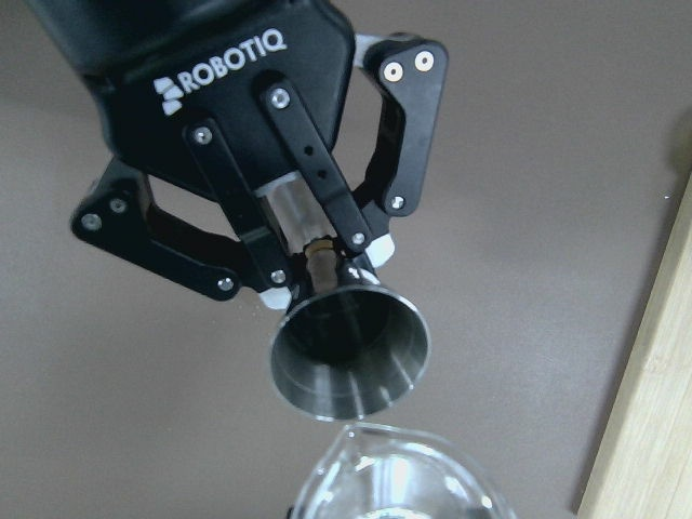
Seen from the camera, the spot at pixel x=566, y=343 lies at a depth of 0.38 m.
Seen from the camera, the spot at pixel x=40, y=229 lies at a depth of 0.33 m.
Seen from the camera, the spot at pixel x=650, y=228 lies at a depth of 0.37 m.
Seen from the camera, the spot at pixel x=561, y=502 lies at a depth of 0.41 m.
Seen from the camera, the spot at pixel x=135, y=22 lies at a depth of 0.12 m.
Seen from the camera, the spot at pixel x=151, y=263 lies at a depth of 0.17 m.
